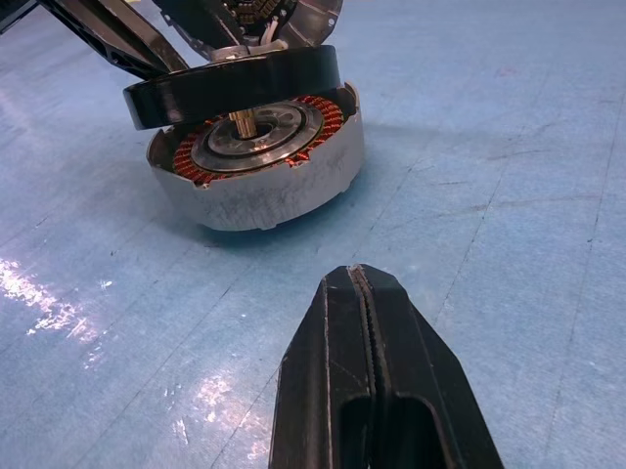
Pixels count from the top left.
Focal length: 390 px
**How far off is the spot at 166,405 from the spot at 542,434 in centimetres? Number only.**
10.9

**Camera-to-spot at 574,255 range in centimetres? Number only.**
13.2

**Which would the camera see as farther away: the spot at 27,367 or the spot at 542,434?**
spot at 27,367

